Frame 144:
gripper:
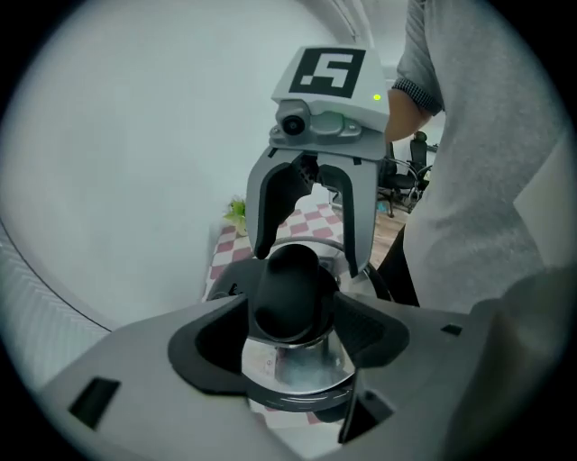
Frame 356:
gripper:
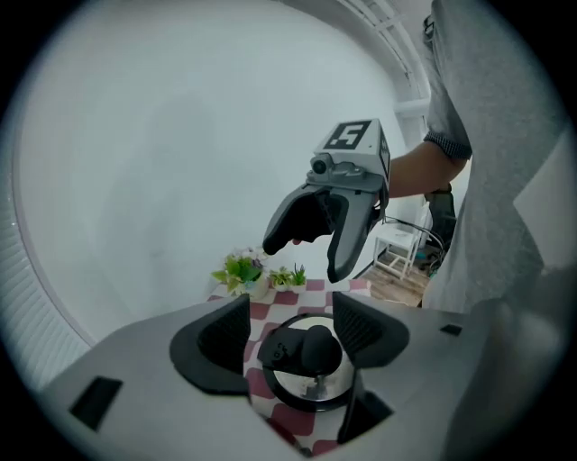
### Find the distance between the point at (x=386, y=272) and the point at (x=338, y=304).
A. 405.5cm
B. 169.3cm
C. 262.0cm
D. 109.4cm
B. 169.3cm

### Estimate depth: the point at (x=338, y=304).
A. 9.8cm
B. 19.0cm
A. 9.8cm

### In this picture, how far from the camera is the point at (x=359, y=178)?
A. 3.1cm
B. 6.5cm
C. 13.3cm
C. 13.3cm

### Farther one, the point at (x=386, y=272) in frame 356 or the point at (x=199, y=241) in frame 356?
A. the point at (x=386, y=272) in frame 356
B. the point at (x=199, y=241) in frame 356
A. the point at (x=386, y=272) in frame 356

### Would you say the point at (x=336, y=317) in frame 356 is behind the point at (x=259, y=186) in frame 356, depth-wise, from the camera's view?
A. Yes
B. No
B. No

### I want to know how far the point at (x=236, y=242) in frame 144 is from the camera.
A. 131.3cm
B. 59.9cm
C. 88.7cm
B. 59.9cm

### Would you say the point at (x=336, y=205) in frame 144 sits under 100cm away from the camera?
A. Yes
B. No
B. No

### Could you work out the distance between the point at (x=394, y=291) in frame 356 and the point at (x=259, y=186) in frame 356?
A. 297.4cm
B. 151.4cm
B. 151.4cm

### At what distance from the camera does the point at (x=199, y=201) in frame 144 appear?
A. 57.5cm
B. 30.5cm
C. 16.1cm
A. 57.5cm

